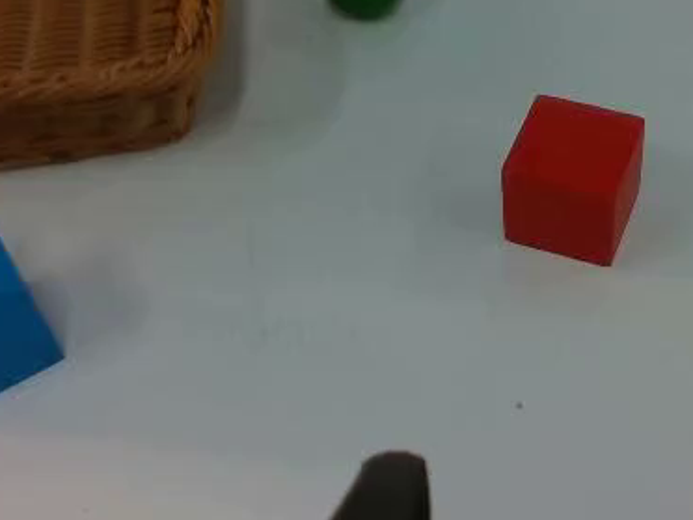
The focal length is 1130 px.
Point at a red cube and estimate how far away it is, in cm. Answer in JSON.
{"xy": [574, 164], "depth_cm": 46.1}
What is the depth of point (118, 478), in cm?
43.2
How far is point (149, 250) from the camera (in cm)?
50.3
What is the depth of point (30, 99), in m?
0.479
